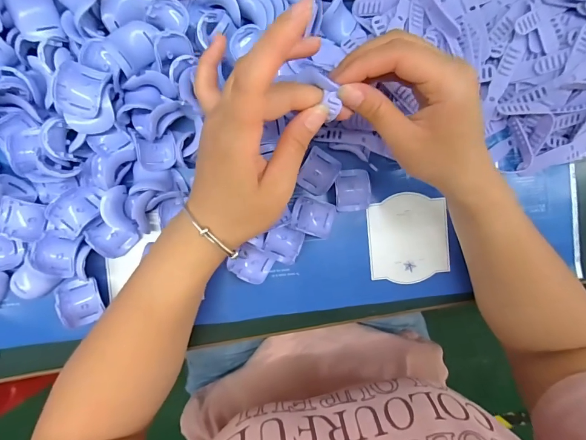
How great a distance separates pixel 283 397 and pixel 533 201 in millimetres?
325

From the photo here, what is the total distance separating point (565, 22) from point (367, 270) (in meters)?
0.272

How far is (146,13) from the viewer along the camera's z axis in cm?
27.3

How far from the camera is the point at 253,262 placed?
0.315m

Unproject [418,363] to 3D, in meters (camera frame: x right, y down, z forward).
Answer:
(0.148, 0.168, 0.409)

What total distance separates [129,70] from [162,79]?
0.023 meters

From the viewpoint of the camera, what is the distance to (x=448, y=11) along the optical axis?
1.006ft

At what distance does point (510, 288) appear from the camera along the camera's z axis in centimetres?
28.5

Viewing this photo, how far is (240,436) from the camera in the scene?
0.237 m

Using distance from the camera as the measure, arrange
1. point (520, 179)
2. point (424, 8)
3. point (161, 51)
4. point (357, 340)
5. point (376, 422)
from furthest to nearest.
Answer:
point (357, 340) > point (520, 179) > point (424, 8) > point (161, 51) > point (376, 422)

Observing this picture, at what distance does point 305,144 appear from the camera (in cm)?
22.6

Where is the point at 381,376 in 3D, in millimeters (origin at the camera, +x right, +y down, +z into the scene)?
(99, 173, 387)

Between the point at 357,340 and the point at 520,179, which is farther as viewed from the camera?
the point at 357,340

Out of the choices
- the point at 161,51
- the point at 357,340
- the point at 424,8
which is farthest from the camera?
the point at 357,340

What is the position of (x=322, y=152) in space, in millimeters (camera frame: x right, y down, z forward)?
(28, -60, 317)

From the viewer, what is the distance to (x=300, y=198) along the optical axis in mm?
317

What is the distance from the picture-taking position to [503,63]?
298 millimetres

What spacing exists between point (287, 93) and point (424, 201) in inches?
7.16

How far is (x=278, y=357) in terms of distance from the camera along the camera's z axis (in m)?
0.395

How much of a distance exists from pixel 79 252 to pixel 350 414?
0.783ft

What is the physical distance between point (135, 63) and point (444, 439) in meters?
0.339

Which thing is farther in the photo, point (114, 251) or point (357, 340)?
point (357, 340)

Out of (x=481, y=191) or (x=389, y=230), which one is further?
(x=389, y=230)
